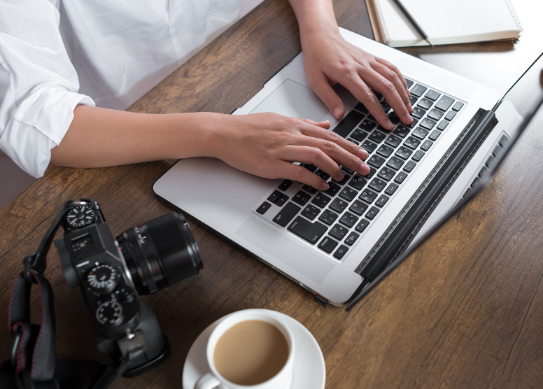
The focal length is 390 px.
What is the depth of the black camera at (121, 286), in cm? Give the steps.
Edges: (86, 201), (132, 376)
Real size ~ 19.5 cm
Size in pixels = sqrt((132 - 86)**2 + (376 - 201)**2) = 181 px
Distance from the camera = focal length * real size / size in pixels = 390 * 19.5 / 181 = 42.0 cm
